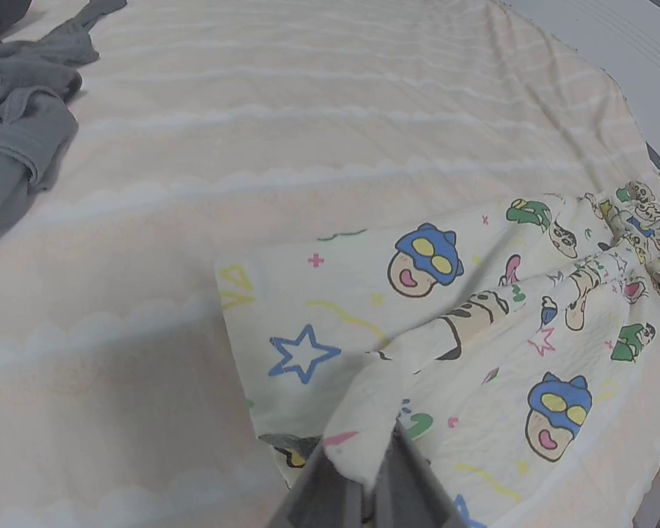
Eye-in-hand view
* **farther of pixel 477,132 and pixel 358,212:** pixel 477,132
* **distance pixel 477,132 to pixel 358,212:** 21.4 centimetres
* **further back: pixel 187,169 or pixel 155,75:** pixel 155,75
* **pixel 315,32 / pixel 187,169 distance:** 32.2 centimetres
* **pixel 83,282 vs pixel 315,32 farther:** pixel 315,32
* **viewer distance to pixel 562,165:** 32.9 centimetres
